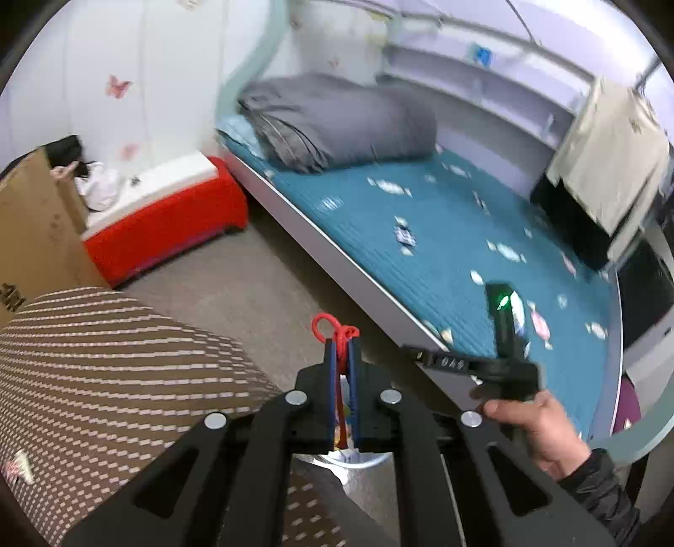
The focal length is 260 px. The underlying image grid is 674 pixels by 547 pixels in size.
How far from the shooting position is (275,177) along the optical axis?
900 mm

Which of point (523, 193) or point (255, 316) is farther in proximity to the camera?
point (523, 193)

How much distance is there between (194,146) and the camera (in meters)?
1.08

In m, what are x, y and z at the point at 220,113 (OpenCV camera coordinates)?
(-0.613, -0.867, 1.031)

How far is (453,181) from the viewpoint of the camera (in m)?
1.09

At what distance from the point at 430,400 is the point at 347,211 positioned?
742mm

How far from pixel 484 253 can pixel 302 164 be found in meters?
0.70

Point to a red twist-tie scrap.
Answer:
(339, 330)

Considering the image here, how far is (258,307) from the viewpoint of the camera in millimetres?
1029

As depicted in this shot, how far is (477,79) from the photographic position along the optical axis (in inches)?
37.64

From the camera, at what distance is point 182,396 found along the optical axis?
0.15 metres

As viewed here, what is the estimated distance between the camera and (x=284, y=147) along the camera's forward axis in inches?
32.22

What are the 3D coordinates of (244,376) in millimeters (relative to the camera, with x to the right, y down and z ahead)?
(-74, 75, 184)

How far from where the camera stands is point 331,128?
0.83m

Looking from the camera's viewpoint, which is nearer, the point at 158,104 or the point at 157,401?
the point at 157,401

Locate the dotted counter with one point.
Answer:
(105,358)

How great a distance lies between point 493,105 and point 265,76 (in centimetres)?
127.9

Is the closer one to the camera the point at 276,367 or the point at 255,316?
the point at 276,367

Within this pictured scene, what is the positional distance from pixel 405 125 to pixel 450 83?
2.056ft
